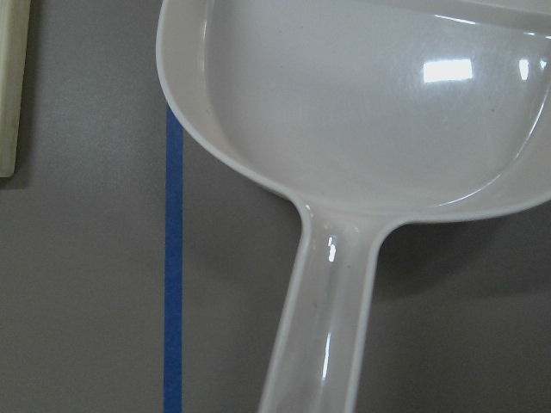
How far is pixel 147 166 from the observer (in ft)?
0.770

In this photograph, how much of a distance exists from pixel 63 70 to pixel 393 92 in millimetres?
201

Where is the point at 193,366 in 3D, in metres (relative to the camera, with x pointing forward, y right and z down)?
(0.215, -0.044, 0.084)

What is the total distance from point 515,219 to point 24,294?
275mm

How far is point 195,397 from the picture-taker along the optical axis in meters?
0.212

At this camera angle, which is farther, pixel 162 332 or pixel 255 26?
pixel 255 26

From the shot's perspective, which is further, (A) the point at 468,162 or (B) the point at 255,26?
(B) the point at 255,26

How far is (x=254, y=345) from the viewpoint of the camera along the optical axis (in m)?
0.214

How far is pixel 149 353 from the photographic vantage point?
217 mm

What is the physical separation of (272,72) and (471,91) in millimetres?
114

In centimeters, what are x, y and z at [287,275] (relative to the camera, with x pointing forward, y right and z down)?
(21.8, 0.7, 3.7)

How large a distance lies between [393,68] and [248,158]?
0.099 m

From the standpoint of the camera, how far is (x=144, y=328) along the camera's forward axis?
22.0cm

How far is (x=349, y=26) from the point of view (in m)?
0.238

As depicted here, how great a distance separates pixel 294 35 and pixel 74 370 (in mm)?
229

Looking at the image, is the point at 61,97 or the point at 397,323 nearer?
the point at 397,323

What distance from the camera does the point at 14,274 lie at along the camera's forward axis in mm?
230

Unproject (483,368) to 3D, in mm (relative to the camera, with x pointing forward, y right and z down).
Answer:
(203, 106, 81)

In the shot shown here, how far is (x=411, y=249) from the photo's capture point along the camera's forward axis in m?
0.215

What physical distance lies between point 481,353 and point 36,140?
0.279m

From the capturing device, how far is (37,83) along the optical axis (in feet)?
0.817
